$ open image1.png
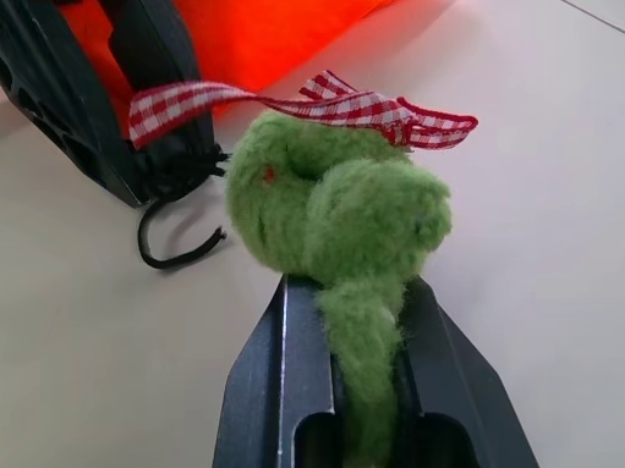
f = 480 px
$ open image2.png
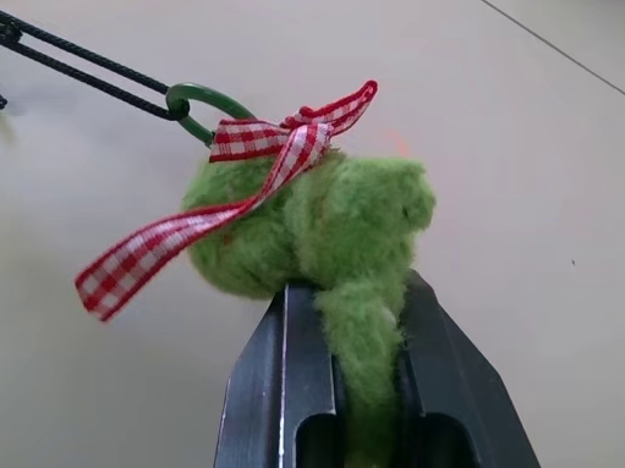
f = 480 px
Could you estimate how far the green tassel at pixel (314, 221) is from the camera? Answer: 7.7 cm
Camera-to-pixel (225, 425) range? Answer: 5.8 cm
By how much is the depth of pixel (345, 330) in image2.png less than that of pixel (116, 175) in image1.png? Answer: 5.7 cm
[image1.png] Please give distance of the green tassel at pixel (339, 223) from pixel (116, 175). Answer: 7.5 cm
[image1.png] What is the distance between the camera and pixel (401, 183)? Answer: 7.1 cm
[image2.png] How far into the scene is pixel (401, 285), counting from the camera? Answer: 7.4 cm
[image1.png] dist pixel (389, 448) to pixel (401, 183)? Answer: 3.6 cm
